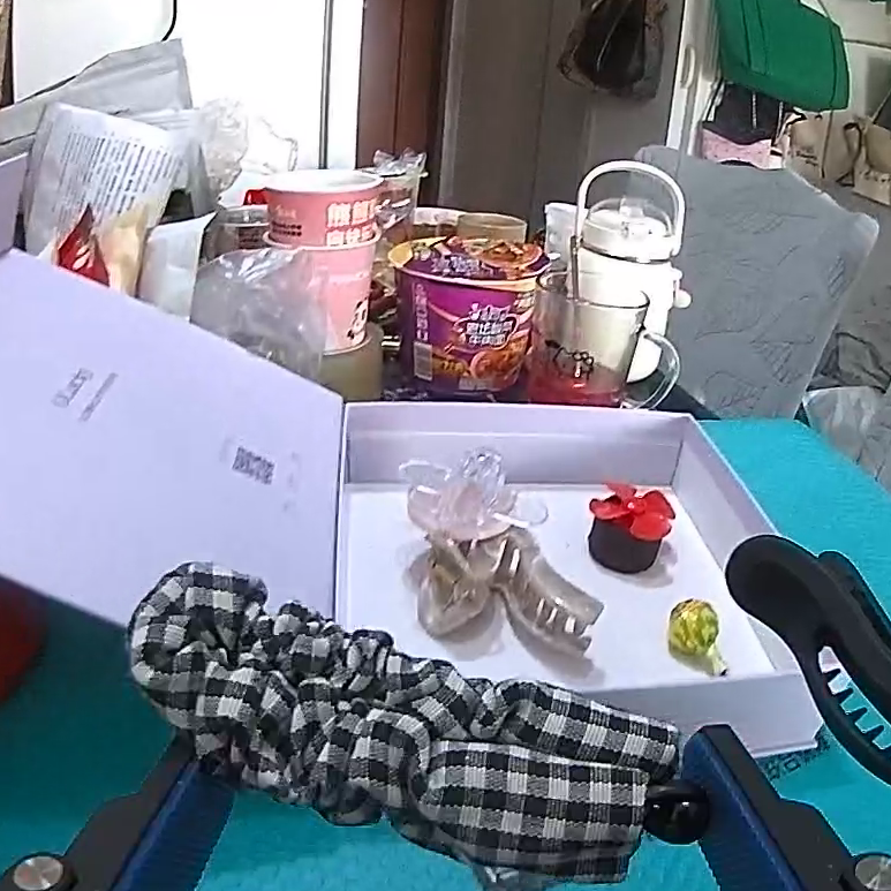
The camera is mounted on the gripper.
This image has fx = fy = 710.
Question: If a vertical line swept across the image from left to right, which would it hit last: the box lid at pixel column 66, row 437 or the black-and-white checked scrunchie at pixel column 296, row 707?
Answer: the black-and-white checked scrunchie

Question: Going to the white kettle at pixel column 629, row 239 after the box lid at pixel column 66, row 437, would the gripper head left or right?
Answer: right

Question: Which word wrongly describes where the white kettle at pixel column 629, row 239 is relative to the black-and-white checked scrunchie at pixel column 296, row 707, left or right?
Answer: left

